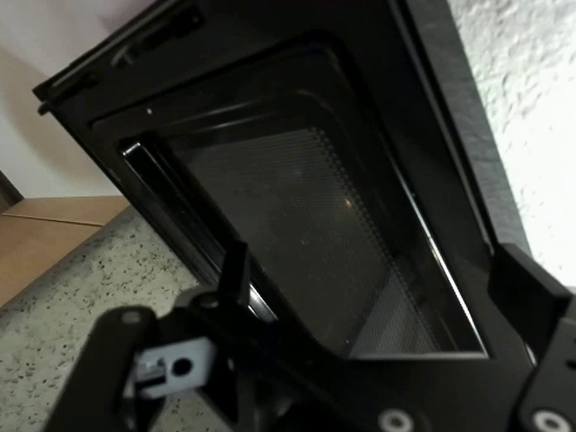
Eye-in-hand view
> what is distance of the spot at pixel (165, 273) to the camera
Round it. Reply in plain English.
I'd estimate 38 centimetres.
> Find the distance between the spot at pixel (50, 328) and the camera. Round it. Reply in plain English.
Approximately 31 centimetres.
> In this image, is the spot at pixel (77, 196) over 30 centimetres away from the camera?
yes
